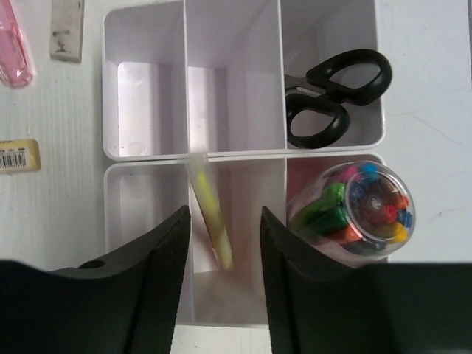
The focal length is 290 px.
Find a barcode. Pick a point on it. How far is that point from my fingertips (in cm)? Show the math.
Where the fingertips would meet: at (224, 213), depth ≈ 14.9 cm
Barcode: at (12, 158), depth ≈ 20.6 cm
Forward = object depth - fingertip depth = 20.6 - 14.9 = 5.7 cm
Right of the fingertips ≈ -15.6 cm
Down from the fingertips ≈ -3.3 cm
Total distance = √(forward² + right² + down²) = √(5.7² + (-15.6)² + (-3.3)²) = 16.9 cm
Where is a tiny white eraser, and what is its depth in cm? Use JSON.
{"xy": [68, 11], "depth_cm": 22.1}
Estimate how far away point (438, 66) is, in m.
0.348
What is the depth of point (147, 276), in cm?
7.4
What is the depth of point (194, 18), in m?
0.184
